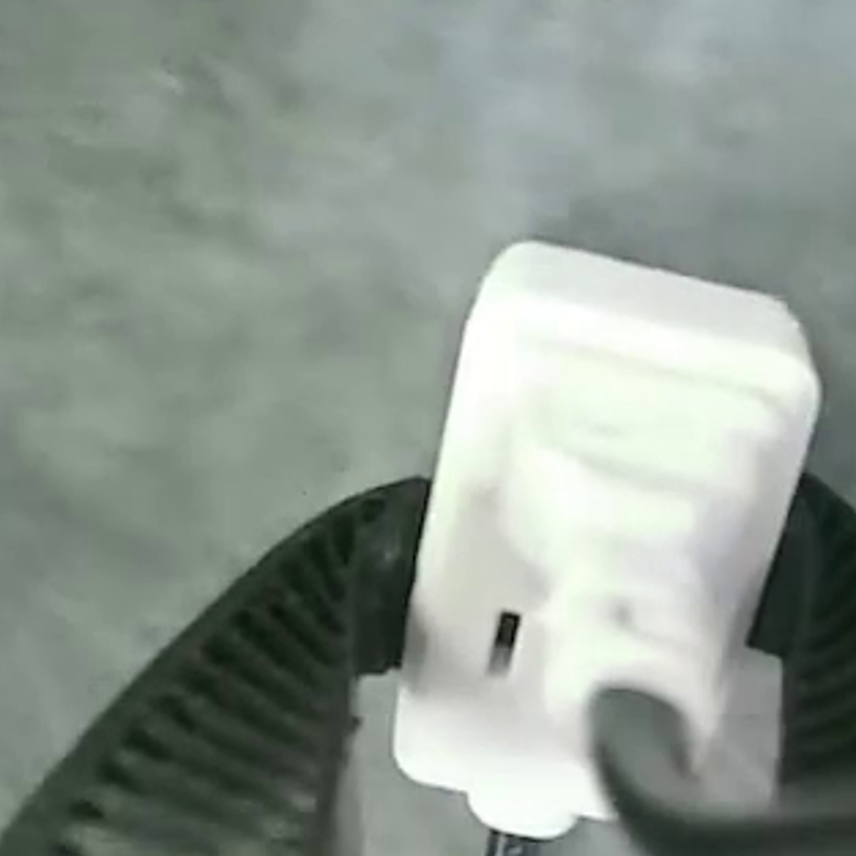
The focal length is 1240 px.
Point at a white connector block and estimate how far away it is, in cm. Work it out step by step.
Location: (633, 408)
Opposite edges: (426, 513), (759, 593)
Size in the image = √((759 - 426)² + (593 - 513)²) = 342 px
Actual size ≈ 3.0 cm
Distance from the camera = focal length · actual size / size in the image = 1240 · 3.0 / 342 = 10.9 cm
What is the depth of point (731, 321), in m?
0.106
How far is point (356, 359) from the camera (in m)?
0.131
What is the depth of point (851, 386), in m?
0.129
